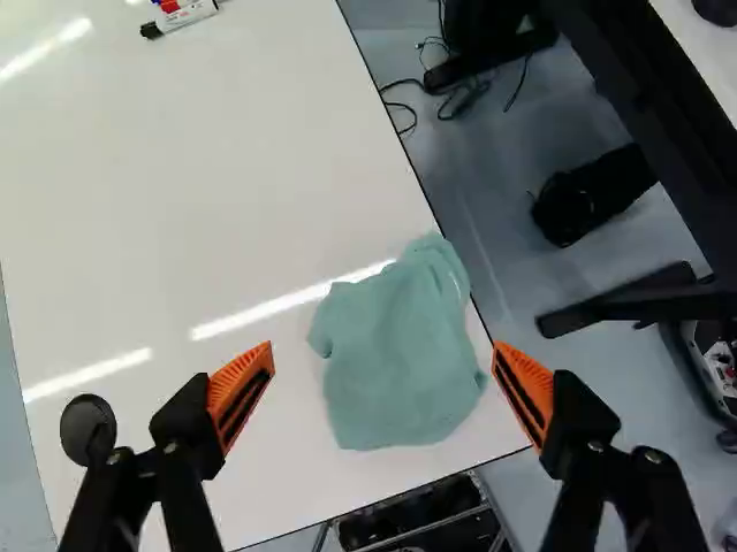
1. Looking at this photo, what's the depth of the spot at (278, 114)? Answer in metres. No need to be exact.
Looks like 0.36 metres.
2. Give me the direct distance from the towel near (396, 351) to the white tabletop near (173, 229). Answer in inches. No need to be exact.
The distance is about 13 inches.
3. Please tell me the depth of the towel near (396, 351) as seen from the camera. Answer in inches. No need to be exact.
Depth: 10 inches.
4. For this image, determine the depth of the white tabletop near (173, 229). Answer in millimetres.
That's 354 millimetres.
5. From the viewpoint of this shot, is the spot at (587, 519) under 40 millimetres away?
No.
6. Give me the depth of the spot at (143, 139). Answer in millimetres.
That's 373 millimetres.
